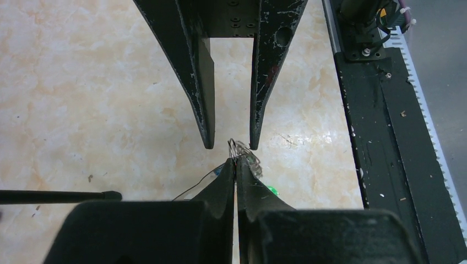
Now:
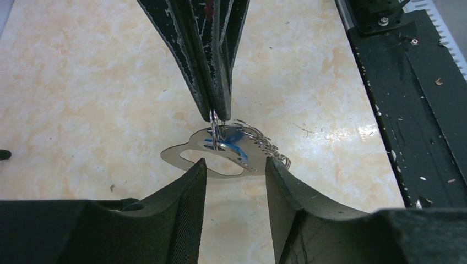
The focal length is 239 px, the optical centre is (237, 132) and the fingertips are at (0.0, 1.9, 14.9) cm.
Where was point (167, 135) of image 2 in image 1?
[154, 129]
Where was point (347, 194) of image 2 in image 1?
[320, 203]
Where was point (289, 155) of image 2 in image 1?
[273, 163]
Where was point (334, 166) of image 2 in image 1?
[311, 178]
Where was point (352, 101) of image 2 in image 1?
[332, 120]
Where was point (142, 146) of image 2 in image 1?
[126, 137]
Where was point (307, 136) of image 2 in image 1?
[290, 147]
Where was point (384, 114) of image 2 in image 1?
[357, 136]
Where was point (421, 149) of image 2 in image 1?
[383, 170]
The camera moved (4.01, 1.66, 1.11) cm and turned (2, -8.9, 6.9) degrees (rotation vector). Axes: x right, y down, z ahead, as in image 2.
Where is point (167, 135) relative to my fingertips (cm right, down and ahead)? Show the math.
Same point in image 1: (154, 129)
Lens distortion: small
With the camera's turn undone = (154, 129) rotated by (-2, 8.9, -6.9) degrees = (194, 145)
Parallax in x = 194 - 167 = 27 px
Pixels from centre = 194 - 237 = -43 px
Depth = (focal length × move right - pixels from centre × move ahead) / parallax = (239 × 4.01 - (-43) × 1.11) / 27 = (958.39 - (-47.73)) / 27 = 1006.12 / 27 = 37.3 cm
Right of the camera = (x - centre x) × depth / focal length = (167 - 237) × 37.3 / 239 = -10.9 cm
Down from the camera = (y - centre y) × depth / focal length = (135 - 132) × 37.3 / 239 = 0.5 cm
From the fingertips = (right, down, depth) - fingertips = (-10.9, 0.5, 37.3) - (0.0, 1.9, 14.9) = (-10.9, -1.4, 22.4) cm
Between the fingers? no
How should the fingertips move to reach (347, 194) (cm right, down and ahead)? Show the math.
Same point in image 1: (320, 203)
Lens distortion: small
With the camera's turn undone = (320, 203) rotated by (-2, 8.9, -6.9) degrees = (375, 204)
Parallax in x = 375 - 347 = 28 px
Pixels from centre = 375 - 237 = 138 px
Depth = (focal length × move right - pixels from centre × move ahead) / parallax = (239 × 4.01 - 138 × 1.11) / 28 = (958.39 - 153.18) / 28 = 805.21 / 28 = 28.8 cm
Right of the camera ≈ 13.4 cm
Down from the camera ≈ 7.6 cm
From the fingertips = (right, down, depth) - fingertips = (13.4, 7.6, 28.8) - (0.0, 1.9, 14.9) = (13.4, 5.7, 13.9) cm
Between the fingers? no
